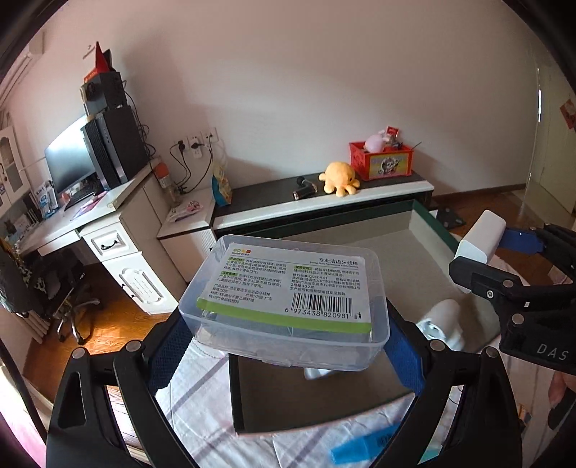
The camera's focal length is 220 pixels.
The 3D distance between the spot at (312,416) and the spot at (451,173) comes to 193.7 centimeters.
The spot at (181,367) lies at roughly 20.8 centimeters from the camera.
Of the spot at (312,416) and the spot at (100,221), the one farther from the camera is the spot at (100,221).
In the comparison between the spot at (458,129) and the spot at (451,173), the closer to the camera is the spot at (458,129).
